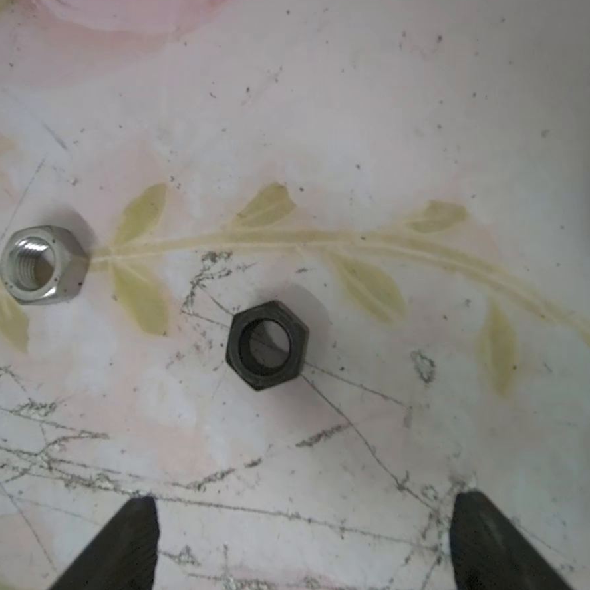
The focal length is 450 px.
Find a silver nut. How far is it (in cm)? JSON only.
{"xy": [42, 257], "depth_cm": 15.7}
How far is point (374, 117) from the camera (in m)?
0.152
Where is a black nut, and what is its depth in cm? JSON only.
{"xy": [260, 374], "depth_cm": 13.5}
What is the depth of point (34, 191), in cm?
16.4
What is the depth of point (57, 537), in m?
0.150
